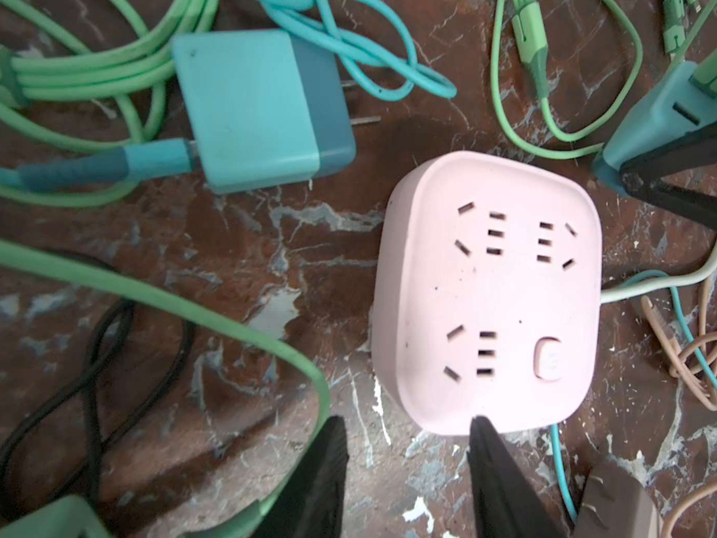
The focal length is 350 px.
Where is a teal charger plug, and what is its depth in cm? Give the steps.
Pixel: (261, 86)
Edge pixels: (190, 120), (341, 84)
Size in pixels = √((341 − 190)² + (120 − 84)²) = 155 px
Physical size ≈ 4.5 cm
Distance from the camera = focal length × physical size / size in pixels = 350 × 4.5 / 155 = 10.2 cm
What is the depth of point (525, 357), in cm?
13.7
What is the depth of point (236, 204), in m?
0.12
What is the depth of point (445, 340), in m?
0.12
